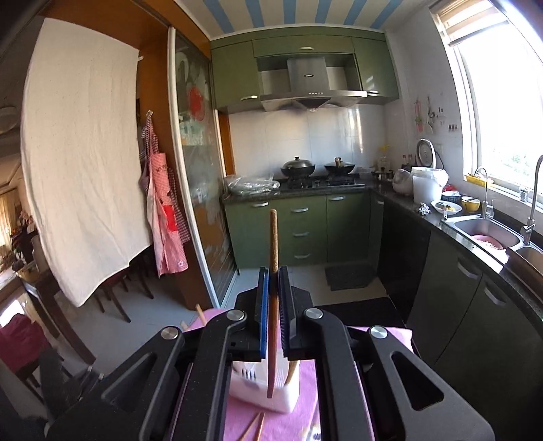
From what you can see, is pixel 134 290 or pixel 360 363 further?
pixel 134 290

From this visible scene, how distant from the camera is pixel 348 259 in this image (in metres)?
1.886

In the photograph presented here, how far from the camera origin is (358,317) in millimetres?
1296

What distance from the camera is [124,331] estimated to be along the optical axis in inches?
50.80

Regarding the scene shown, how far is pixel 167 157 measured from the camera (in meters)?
1.147

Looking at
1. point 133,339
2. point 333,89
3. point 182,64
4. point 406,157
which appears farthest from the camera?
point 333,89

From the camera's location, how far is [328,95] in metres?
1.473

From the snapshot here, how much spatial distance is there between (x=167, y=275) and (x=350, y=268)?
6.445ft

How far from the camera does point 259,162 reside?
2153mm

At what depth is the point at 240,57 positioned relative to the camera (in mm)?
1453

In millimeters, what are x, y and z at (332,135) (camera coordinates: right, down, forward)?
(666, -939, 2005)

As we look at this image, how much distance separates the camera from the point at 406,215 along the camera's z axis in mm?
1042

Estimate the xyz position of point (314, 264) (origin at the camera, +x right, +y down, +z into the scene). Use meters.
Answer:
(0.429, 0.387, 1.942)

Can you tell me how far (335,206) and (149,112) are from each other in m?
1.605

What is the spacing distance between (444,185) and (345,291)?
113.8 cm

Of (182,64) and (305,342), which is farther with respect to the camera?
(182,64)

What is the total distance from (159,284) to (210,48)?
8.147ft
